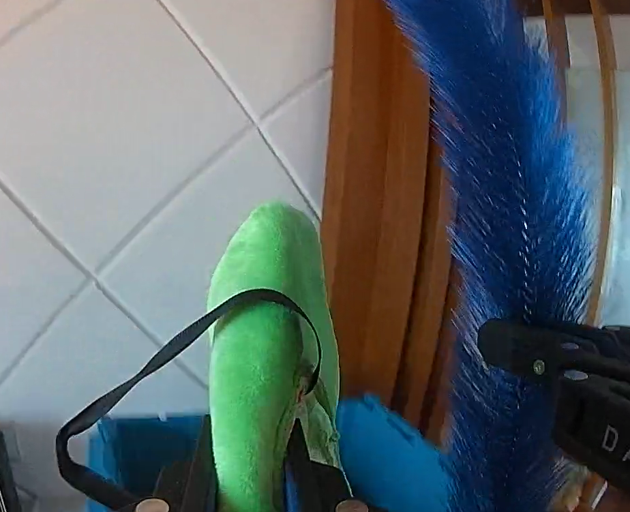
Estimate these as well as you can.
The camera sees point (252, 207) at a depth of 764mm.
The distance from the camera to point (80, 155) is 560mm.
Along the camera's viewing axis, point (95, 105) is 562mm out.
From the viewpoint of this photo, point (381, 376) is 863mm away.
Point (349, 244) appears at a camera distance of 771mm.
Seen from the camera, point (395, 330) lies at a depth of 845mm.
